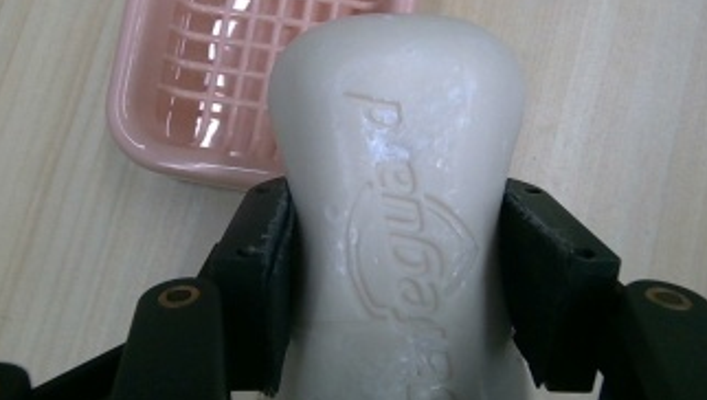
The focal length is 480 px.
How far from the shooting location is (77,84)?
0.169 m

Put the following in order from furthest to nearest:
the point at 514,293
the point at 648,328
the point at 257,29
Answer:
1. the point at 257,29
2. the point at 514,293
3. the point at 648,328

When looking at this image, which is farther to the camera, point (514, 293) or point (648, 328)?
point (514, 293)

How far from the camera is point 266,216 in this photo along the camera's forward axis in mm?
79

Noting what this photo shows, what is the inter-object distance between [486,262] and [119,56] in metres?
0.121

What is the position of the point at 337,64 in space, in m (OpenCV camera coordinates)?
(-0.003, -0.022, 0.076)

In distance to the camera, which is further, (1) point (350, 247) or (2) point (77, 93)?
(2) point (77, 93)

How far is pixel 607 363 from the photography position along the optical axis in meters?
0.069

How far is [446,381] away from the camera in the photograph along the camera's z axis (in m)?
0.070

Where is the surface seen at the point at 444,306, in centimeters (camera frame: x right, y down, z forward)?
(1.3, 1.6, 7.1)

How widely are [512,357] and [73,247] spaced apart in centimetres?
15.2

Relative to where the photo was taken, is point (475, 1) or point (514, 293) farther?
point (475, 1)

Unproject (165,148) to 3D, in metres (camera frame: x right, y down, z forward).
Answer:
(-0.055, -0.015, 0.139)

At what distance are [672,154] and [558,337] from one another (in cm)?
13.3

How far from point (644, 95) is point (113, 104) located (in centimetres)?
17.7

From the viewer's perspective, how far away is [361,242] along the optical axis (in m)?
0.072

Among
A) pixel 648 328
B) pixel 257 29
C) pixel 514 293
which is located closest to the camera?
pixel 648 328

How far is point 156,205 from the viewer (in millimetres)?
167

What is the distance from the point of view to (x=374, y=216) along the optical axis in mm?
72

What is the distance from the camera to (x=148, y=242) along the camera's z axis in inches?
6.56

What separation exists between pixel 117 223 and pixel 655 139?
19.2cm

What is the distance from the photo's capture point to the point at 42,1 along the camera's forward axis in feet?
0.559

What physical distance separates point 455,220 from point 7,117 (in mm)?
173
